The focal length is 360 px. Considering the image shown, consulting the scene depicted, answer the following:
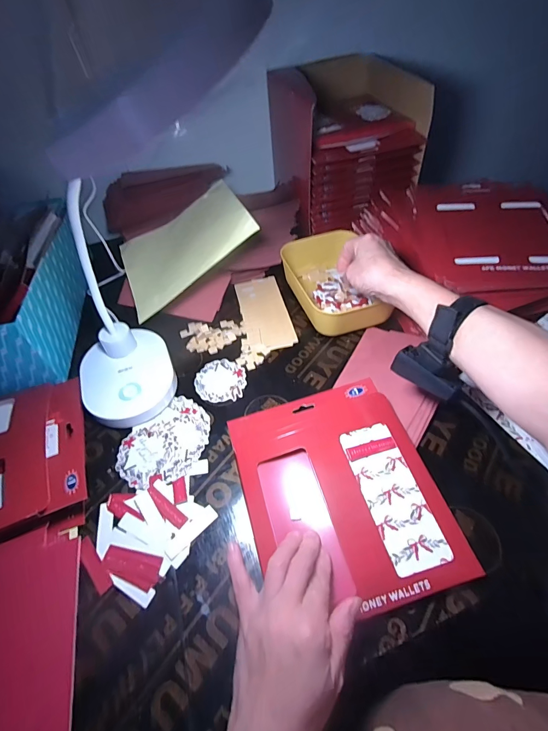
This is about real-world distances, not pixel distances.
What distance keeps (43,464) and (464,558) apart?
0.431 m

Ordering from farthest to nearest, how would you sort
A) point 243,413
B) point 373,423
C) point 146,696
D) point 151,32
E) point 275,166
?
point 275,166, point 151,32, point 243,413, point 373,423, point 146,696

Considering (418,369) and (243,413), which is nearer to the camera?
(418,369)

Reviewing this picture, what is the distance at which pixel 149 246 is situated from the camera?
24.81 inches

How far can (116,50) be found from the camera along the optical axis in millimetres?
594

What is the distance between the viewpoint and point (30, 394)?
473 millimetres

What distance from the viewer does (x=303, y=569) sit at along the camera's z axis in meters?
0.313

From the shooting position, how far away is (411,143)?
605mm

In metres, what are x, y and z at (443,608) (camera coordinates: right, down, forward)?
(0.151, 0.216, 0.323)

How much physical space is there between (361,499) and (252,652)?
16.3 cm

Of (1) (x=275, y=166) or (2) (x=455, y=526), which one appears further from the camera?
(1) (x=275, y=166)

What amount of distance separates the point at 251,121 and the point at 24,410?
0.681m

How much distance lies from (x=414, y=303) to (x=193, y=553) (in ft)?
1.116

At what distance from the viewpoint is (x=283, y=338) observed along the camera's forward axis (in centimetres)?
54.0

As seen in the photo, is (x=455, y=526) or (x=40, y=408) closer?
(x=455, y=526)

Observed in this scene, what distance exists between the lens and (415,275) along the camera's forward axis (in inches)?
15.41

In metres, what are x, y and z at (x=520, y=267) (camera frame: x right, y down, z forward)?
(0.334, -0.132, 0.491)

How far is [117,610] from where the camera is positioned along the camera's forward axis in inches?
13.12

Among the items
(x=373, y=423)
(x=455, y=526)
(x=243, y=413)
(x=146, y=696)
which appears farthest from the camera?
(x=243, y=413)

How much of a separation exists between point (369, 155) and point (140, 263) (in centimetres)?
42.4

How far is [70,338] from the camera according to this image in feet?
1.807

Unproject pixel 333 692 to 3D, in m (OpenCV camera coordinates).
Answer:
(0.043, 0.237, 0.262)

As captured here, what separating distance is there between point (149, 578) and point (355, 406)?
0.285 m
